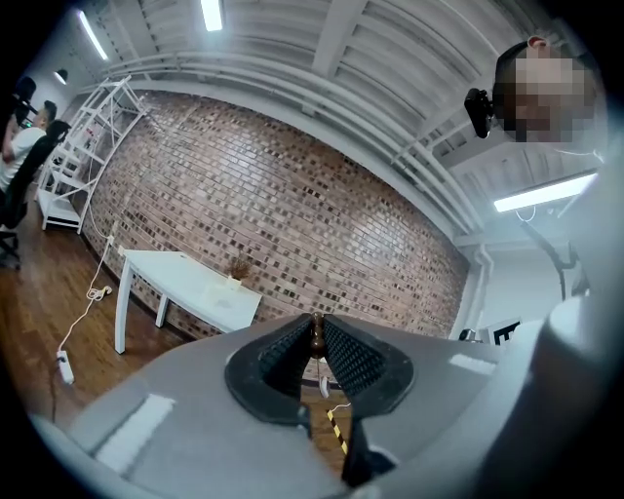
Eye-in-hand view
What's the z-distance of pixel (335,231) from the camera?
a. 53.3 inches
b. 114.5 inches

a

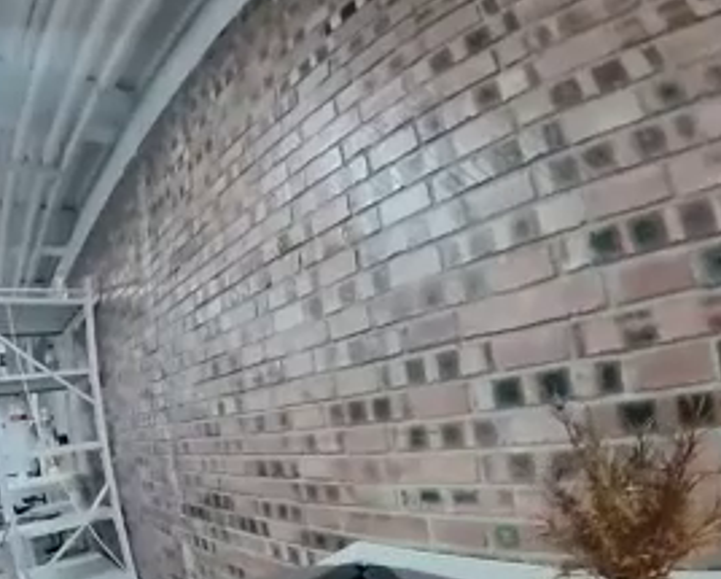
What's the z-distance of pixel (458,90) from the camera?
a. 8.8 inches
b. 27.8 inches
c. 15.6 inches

b

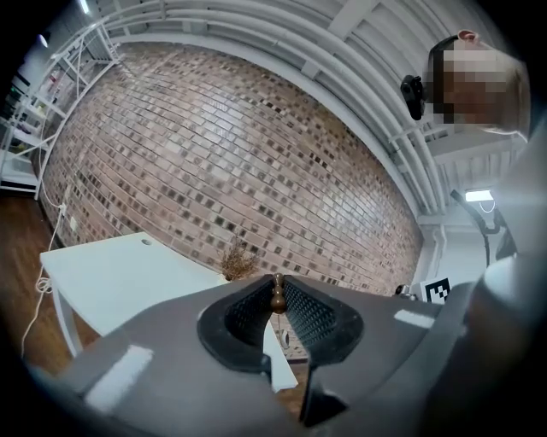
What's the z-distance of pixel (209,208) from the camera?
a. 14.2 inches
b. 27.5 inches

b

